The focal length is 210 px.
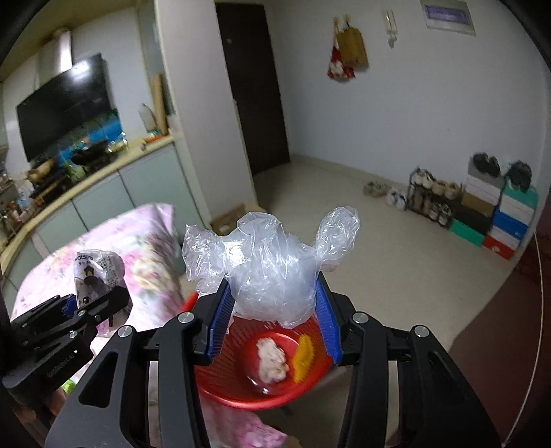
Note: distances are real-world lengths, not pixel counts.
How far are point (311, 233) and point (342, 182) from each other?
0.77m

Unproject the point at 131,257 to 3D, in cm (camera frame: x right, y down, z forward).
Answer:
(-27.7, 6.1, 34.4)

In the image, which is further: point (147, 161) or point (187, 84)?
point (147, 161)

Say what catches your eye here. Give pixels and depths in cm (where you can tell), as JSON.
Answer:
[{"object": "white wad", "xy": [274, 358], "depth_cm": 31.9}, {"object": "crumpled clear plastic bag", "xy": [269, 265]}, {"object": "red basket", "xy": [261, 393], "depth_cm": 26.5}, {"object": "yellow scrap", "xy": [304, 357], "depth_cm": 29.2}, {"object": "kitchen counter", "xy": [98, 175], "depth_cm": 87.9}]

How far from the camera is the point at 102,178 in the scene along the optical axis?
0.90 meters

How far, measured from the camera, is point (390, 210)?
1.43m

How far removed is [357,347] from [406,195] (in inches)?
67.06

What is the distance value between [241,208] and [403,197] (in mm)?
1204

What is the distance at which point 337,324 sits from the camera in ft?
0.24

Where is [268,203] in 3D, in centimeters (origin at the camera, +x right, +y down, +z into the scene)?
(-4.8, -18.5, 175.2)

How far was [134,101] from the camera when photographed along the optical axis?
119.2 cm

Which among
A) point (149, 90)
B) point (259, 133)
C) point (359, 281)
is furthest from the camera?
point (259, 133)

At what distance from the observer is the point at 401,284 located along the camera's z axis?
0.93 m

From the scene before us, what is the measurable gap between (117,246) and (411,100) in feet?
5.98

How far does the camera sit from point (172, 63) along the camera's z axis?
2.266 ft

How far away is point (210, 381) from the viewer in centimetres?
20.1

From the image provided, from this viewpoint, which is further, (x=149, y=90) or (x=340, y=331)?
(x=149, y=90)

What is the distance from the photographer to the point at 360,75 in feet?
4.26
